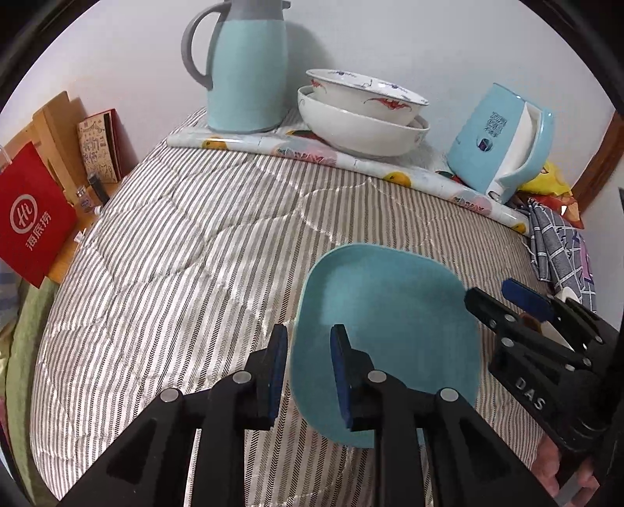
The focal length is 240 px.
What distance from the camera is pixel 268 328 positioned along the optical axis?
0.588 feet

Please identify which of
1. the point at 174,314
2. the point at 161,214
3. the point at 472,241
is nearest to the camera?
the point at 174,314

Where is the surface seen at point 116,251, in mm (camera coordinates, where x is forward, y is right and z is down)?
(191, -201, -21)

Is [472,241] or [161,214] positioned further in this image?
[472,241]

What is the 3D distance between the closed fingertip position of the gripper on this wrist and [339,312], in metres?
0.048

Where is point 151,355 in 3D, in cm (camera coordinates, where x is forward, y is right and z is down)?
(15.3, -12.5, 6.7)

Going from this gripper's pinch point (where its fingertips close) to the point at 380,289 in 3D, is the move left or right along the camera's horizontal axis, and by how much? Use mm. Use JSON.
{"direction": "right", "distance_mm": 58}

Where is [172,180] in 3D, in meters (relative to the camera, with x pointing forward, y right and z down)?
(0.248, -0.169, -0.113)

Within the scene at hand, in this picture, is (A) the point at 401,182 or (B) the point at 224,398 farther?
(A) the point at 401,182

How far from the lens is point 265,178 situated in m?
0.265

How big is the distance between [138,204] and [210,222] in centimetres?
10.9

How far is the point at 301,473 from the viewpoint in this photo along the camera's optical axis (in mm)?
124

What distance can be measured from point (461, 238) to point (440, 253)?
0.056m

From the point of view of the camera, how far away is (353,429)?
6.7 cm

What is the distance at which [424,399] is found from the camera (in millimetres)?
70

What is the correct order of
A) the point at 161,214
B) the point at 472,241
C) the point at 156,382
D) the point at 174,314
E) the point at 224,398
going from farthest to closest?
the point at 472,241, the point at 161,214, the point at 174,314, the point at 156,382, the point at 224,398

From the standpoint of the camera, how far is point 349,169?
0.283m

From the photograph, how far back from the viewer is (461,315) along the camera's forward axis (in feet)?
0.549

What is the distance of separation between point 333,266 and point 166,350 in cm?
14.7

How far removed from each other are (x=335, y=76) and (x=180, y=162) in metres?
0.282

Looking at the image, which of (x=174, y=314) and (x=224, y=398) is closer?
(x=224, y=398)

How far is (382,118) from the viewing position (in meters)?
0.238

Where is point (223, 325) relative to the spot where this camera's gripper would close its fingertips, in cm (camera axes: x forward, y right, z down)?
(4.5, -6.6, 0.7)

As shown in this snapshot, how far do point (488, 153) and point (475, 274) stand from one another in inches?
8.15

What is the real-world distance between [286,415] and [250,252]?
140 millimetres

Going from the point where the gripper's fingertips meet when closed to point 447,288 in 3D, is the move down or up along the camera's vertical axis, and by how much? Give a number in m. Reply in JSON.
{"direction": "up", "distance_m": 0.021}

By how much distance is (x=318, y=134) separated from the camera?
10.80 inches
